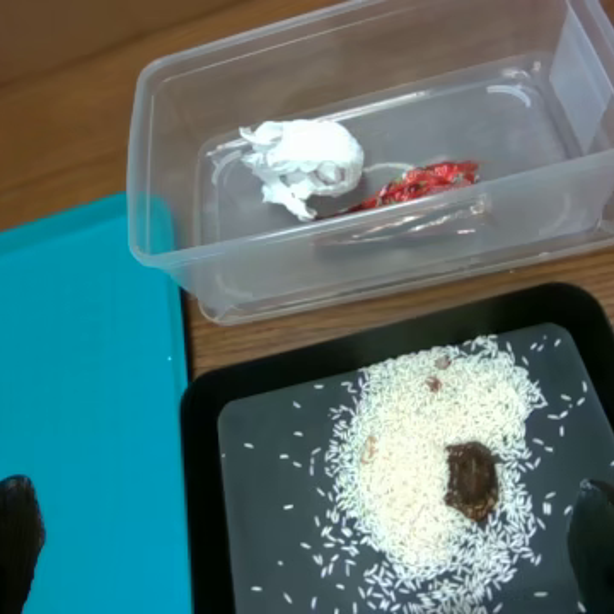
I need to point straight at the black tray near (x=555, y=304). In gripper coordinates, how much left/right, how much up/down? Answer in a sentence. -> Shift 161 mm to the right and 76 mm down.
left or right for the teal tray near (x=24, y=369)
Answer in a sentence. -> Pretty sure it's left.
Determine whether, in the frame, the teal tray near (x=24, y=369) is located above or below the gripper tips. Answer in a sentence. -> In the frame, the teal tray near (x=24, y=369) is above the gripper tips.
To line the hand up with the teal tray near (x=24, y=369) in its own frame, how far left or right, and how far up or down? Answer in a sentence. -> Aligning the claw with the teal tray near (x=24, y=369) in the gripper's frame takes 234 mm to the left and 169 mm down.
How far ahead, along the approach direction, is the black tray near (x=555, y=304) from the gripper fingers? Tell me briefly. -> 252 mm along the approach axis.
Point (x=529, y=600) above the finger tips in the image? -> No.
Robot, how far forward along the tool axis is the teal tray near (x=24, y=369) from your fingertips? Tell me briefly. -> Close to 324 mm.
